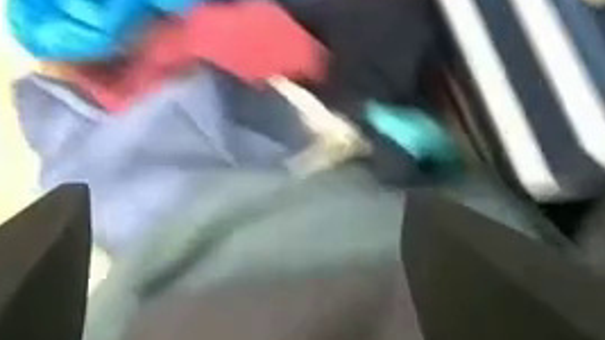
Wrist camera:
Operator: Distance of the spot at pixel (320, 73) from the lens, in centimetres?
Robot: 37.6 cm
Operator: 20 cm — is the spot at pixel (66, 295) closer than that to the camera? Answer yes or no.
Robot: yes
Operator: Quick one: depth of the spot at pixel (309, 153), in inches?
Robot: 14.8 in
